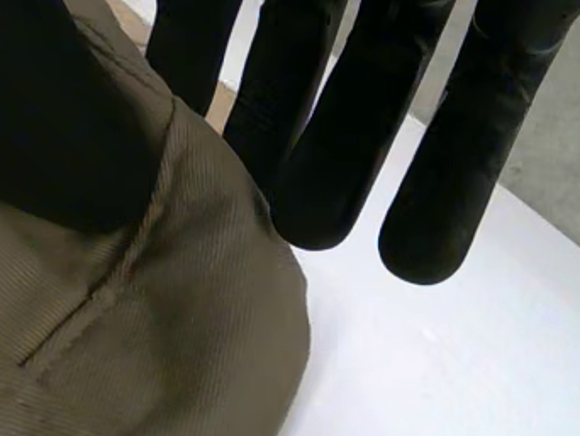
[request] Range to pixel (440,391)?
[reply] 27.6 cm
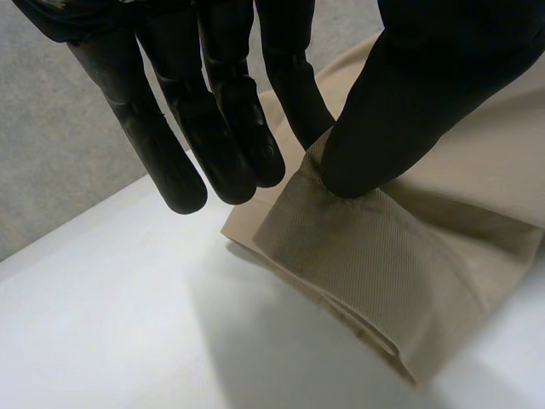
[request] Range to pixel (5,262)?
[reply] 59.2 cm
